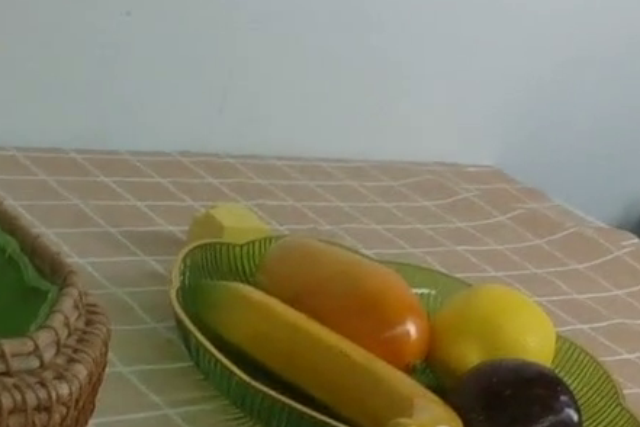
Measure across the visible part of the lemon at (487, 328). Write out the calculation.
Real span: about 6.3 cm
Endpoints: (431, 340), (548, 317)
Span in the image = sqrt((548 - 431)^2 + (340 - 317)^2) = 119 px
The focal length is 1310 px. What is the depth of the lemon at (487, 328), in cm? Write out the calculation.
Depth = focal length * real span / span in the image = 1310 * 6.3 / 119 = 69.4 cm
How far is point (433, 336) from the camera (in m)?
0.668
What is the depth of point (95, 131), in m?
0.958
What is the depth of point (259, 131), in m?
1.052
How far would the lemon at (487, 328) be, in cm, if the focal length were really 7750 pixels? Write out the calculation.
Depth = focal length * real span / span in the image = 7750 * 6.3 / 119 = 410.3 cm
